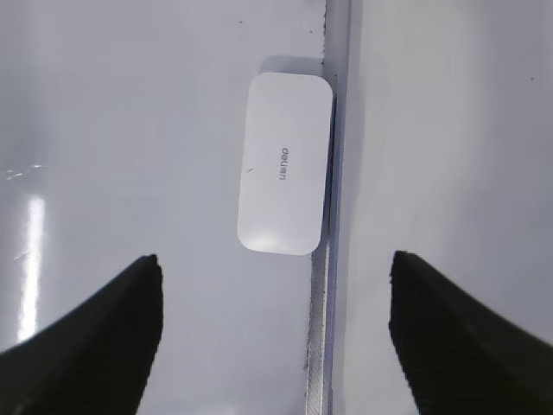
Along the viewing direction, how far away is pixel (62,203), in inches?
About 13.7 inches from the camera.

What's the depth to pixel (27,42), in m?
That's 0.349 meters.

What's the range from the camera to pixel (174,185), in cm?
Pixel (174,185) sits about 34.5 centimeters away.

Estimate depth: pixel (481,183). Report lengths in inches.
The camera is 13.3 inches from pixel (481,183).

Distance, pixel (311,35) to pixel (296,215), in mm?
That's roughly 144 millimeters.

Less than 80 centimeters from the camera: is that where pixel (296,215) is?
yes

